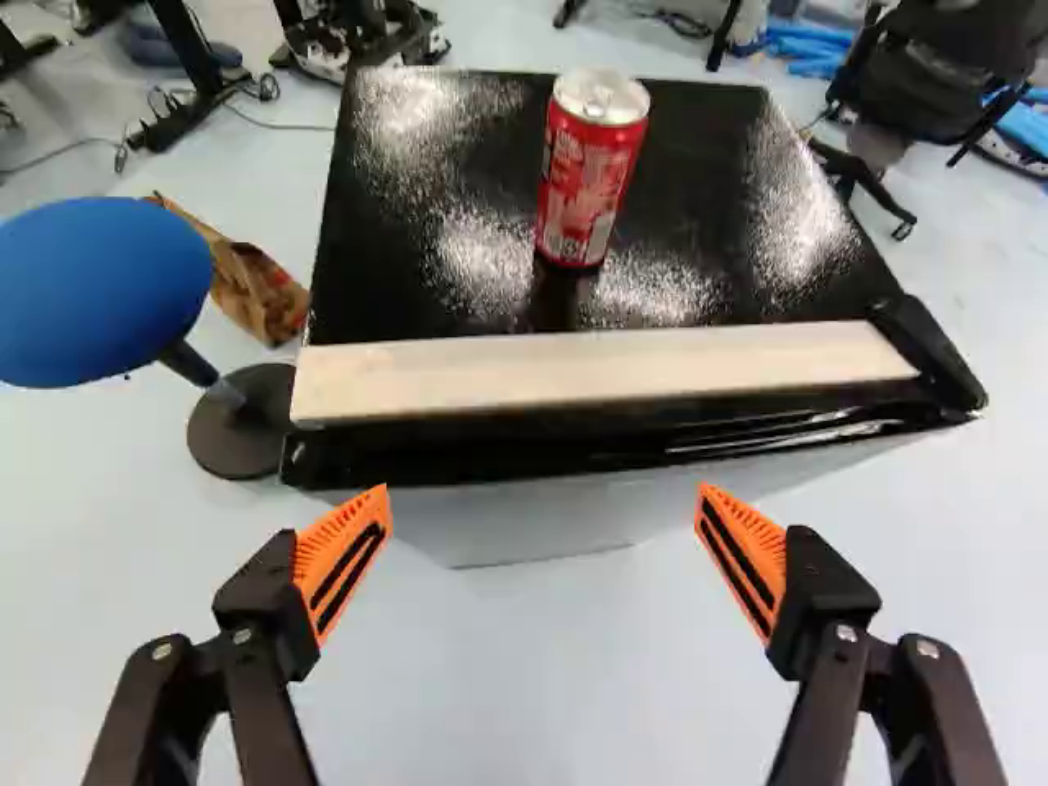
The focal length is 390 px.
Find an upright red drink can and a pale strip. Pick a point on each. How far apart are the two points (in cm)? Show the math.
Upright red drink can: at (591, 169), depth ≈ 23.3 cm
Pale strip: at (588, 372), depth ≈ 25.8 cm
Offset across the image ≈ 11.9 cm
Depth offset = 25.8 - 23.3 = 2.5 cm
Total distance = √(offset across the image² + depth offset²) = √(11.9² + 2.5²) = 12.2 cm
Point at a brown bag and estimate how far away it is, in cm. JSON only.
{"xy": [246, 282], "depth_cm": 92.9}
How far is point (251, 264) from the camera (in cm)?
88.3
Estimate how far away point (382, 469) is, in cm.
22.8
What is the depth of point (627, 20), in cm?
227.2
